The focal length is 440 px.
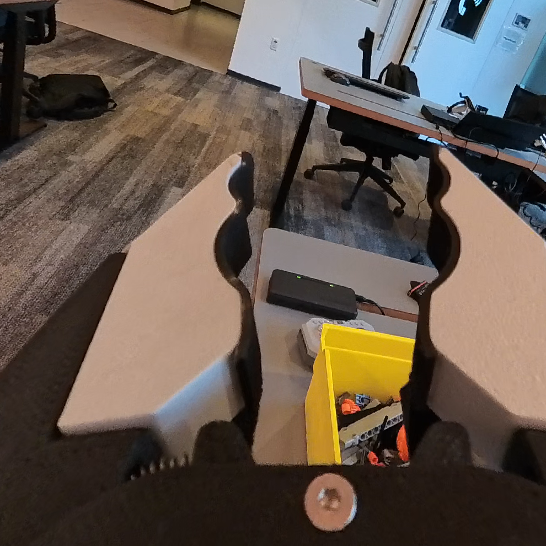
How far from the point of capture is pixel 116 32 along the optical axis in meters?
4.546

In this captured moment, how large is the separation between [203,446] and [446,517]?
3.1 cm

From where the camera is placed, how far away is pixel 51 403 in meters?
0.075

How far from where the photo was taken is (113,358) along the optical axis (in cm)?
7.9

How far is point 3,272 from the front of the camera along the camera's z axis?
159.1 centimetres

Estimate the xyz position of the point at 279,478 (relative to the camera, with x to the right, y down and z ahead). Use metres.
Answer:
(0.002, 0.023, 0.058)

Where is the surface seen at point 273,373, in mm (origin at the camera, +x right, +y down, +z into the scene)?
(8, 108, 544)

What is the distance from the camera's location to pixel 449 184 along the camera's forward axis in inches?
4.14

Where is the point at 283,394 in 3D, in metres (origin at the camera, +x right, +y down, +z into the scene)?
(0.018, 0.127, 0.525)

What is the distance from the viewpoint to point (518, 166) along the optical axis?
1.816 m

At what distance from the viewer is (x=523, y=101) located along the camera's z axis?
8.352 feet

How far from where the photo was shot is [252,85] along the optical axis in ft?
14.522

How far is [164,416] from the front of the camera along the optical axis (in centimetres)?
7.1
